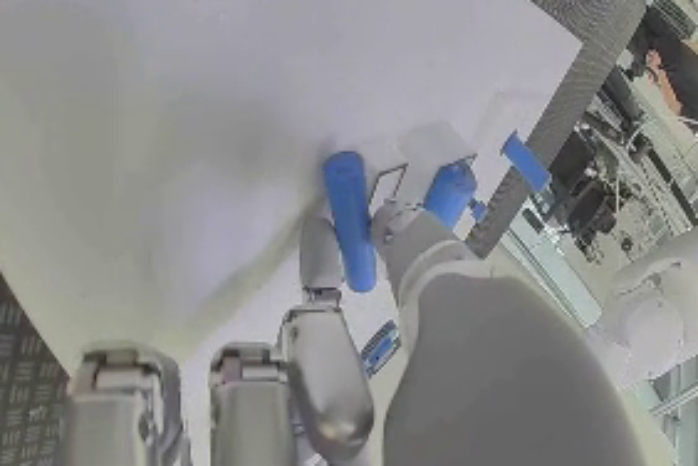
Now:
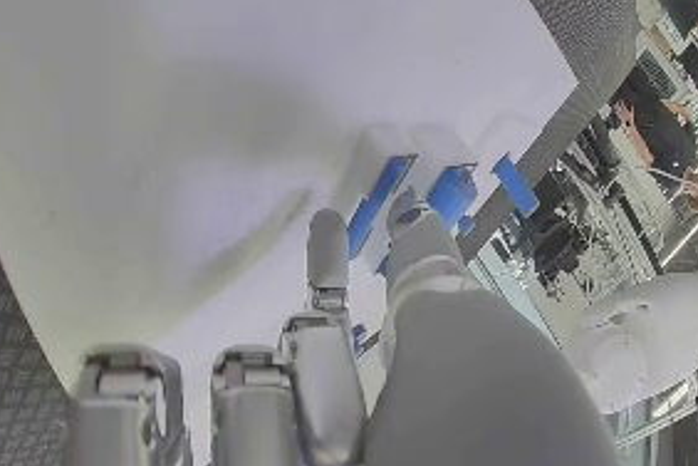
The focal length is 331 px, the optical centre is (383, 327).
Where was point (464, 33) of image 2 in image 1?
[438, 38]
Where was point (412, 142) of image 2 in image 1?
[401, 152]
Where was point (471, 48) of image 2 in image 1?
[450, 48]
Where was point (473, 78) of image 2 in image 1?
[460, 74]
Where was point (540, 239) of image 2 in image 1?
[573, 202]
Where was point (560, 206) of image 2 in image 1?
[590, 166]
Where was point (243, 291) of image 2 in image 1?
[264, 315]
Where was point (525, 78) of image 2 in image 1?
[519, 57]
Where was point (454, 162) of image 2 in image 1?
[449, 160]
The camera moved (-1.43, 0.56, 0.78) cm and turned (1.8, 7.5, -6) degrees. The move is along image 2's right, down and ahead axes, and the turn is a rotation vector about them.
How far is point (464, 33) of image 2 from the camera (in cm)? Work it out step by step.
Same point in image 1: (438, 38)
Lens distortion: too large to triangulate
Depth by eye: about 10.0 cm
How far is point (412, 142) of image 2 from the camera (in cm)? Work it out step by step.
Same point in image 1: (401, 152)
Lens distortion: too large to triangulate
Depth by eye: about 12.1 cm
